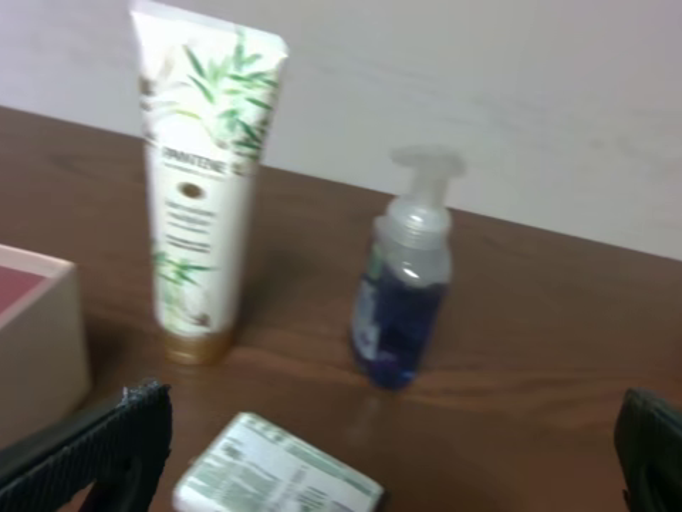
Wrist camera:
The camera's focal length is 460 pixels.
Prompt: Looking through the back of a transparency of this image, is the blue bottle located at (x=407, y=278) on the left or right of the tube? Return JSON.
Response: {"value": "left"}

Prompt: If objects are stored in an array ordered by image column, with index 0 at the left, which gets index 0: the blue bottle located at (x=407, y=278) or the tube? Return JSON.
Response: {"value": "the tube"}

